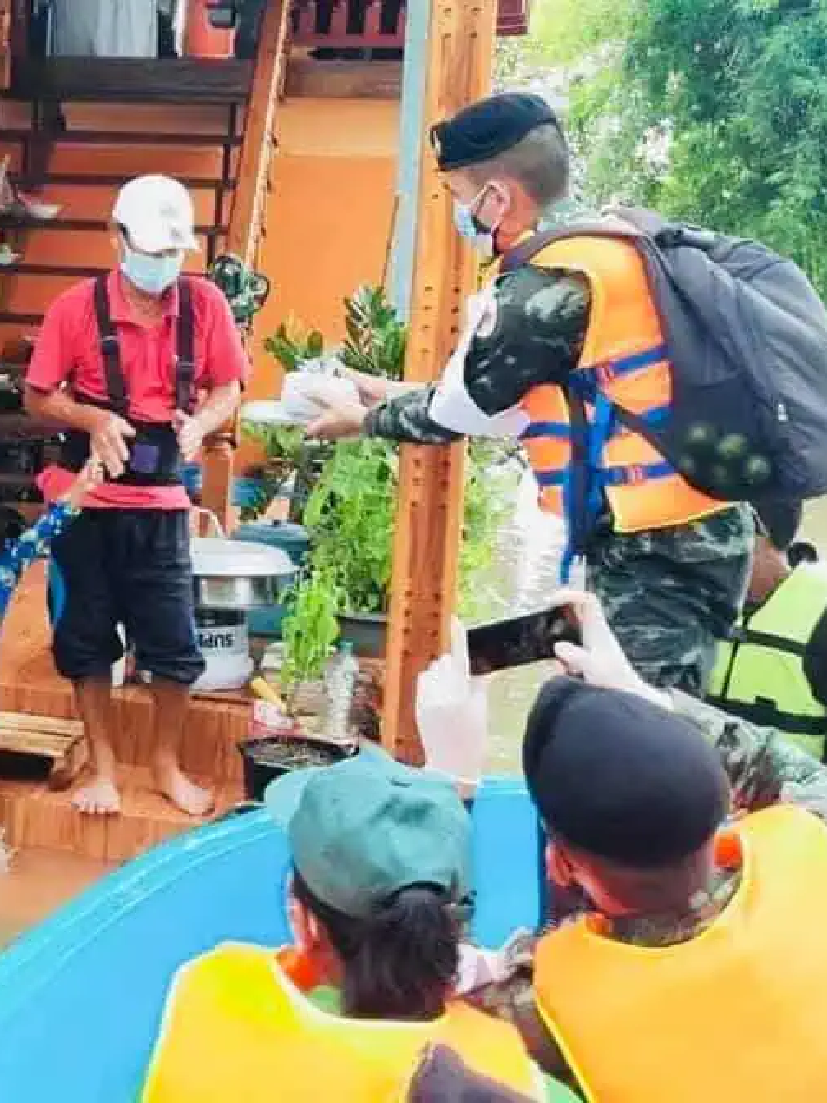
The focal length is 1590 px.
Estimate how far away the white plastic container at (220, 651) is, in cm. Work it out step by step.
Opposite edges: (223, 609), (223, 692)
Physical span ≈ 26.8 cm
Apparent span = 692 - 609 = 83 px
Distance from the camera = focal length × physical span / apparent span = 1590 × 26.8 / 83 = 513.4 cm
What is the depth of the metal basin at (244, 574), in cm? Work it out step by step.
Opposite edges: (191, 565), (298, 570)
Physical span ≈ 34.2 cm
Apparent span = √((298 - 191)² + (570 - 565)²) = 107 px
Distance from the camera = focal length × physical span / apparent span = 1590 × 34.2 / 107 = 508.2 cm
